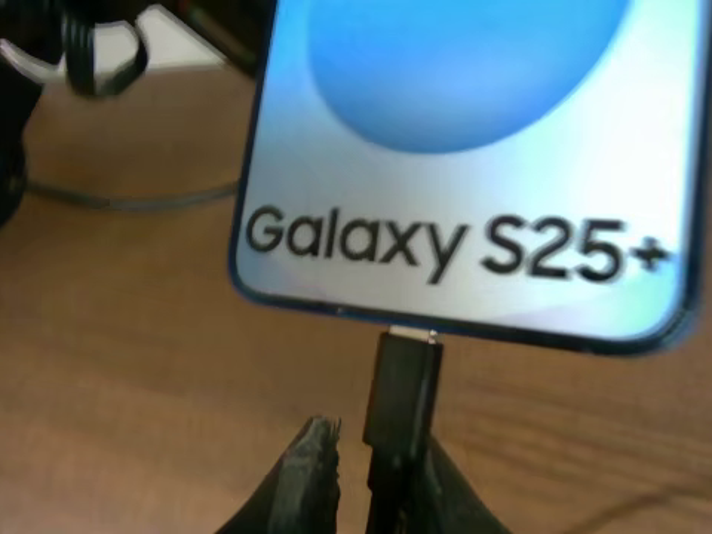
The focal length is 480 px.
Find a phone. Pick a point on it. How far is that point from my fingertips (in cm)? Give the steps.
Where the fingertips would meet: pixel (368, 442), depth: about 9.5 cm
Phone: pixel (473, 175), depth: about 7.2 cm
Forward = object depth - fingertip depth = 7.2 - 9.5 = -2.3 cm
Right of the fingertips: about 1.6 cm
Down from the fingertips: about -4.8 cm
Distance = sqrt(forward^2 + right^2 + down^2) = sqrt((-2.3)^2 + 1.6^2 + (-4.8)^2) = 5.6 cm
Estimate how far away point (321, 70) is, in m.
0.09
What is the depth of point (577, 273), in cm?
6.5
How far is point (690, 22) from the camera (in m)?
0.07
